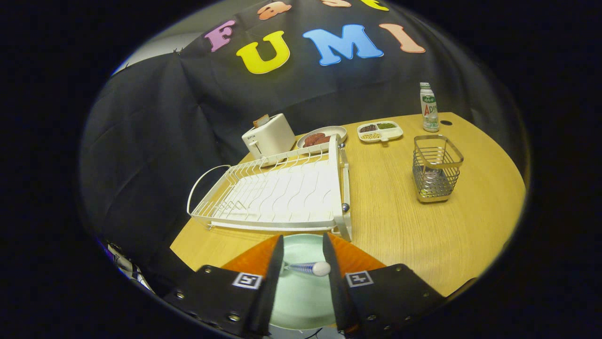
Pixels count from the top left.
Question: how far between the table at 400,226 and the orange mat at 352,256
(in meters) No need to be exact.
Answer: 0.15m

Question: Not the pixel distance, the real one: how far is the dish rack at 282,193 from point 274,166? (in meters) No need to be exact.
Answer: 0.19m

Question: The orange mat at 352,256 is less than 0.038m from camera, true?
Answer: no

